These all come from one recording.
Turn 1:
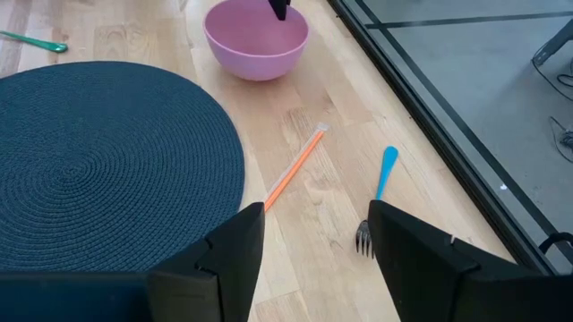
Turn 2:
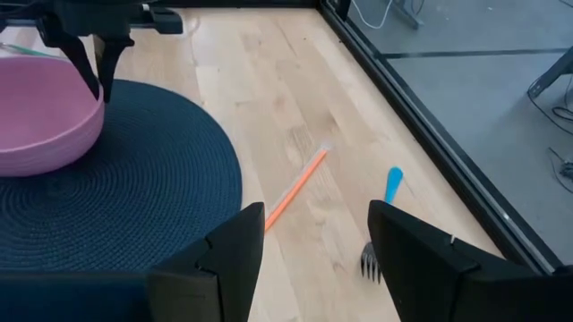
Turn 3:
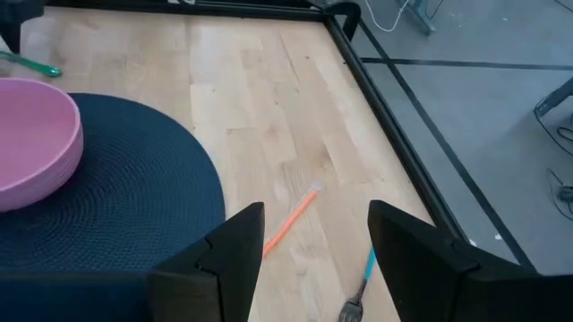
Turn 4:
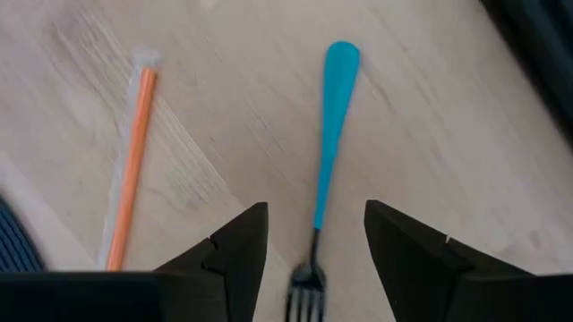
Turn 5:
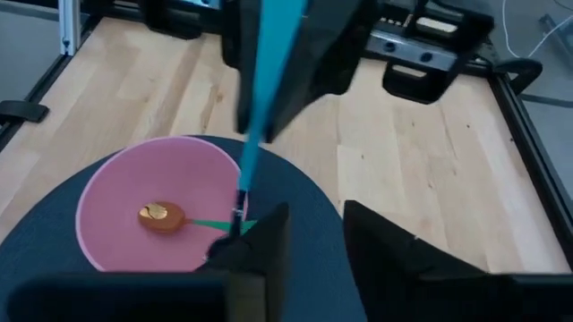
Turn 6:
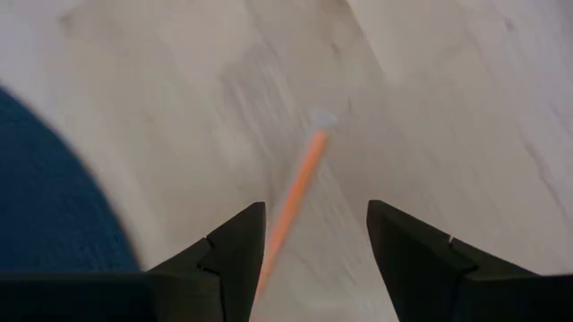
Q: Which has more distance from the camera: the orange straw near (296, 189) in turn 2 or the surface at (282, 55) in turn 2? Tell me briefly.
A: The surface at (282, 55) in turn 2, I'd say.
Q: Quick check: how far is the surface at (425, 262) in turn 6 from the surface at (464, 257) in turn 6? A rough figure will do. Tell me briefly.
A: My estimate is 9 mm.
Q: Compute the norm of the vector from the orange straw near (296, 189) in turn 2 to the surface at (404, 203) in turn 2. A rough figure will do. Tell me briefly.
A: Roughly 140 mm.
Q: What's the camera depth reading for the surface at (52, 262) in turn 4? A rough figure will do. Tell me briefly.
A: It's about 170 mm away.
